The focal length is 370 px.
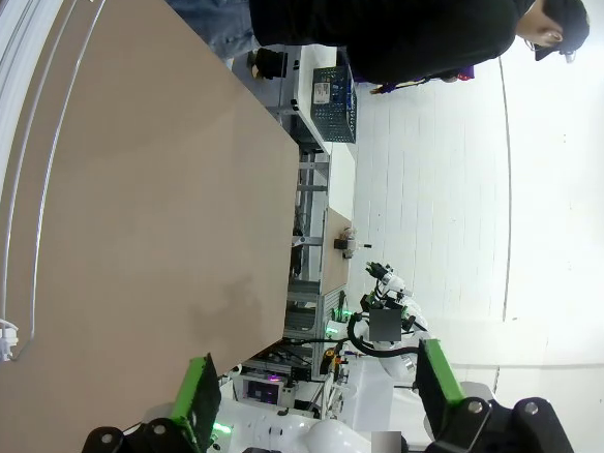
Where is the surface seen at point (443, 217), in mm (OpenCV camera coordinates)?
(1705, -123, 4304)

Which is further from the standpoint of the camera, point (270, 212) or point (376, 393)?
point (376, 393)

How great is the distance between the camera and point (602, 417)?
3.10m

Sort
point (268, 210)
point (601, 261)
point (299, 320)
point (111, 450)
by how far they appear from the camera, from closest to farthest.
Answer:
point (111, 450) < point (268, 210) < point (299, 320) < point (601, 261)

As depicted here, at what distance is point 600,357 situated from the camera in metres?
3.30

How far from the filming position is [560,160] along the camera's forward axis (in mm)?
3908

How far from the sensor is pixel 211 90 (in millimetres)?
612

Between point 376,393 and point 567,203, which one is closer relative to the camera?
point 376,393

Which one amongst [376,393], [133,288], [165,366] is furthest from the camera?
[376,393]

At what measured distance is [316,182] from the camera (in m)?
3.07

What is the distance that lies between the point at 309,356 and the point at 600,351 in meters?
3.64

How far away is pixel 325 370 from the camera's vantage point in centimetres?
272.3

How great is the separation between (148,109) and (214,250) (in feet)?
0.98

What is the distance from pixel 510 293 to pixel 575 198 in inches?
58.91

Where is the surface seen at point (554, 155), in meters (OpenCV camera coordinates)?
(3.192, -0.957, 3.944)

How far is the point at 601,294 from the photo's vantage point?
345.2cm

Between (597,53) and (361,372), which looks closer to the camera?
(361,372)

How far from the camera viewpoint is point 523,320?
3761 mm

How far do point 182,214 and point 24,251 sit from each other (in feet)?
0.95

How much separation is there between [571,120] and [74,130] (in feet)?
17.63

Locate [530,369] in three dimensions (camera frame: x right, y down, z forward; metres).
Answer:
(2.698, 1.648, 3.609)

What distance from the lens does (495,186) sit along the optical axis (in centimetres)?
415.2

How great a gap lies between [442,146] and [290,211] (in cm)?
392.2
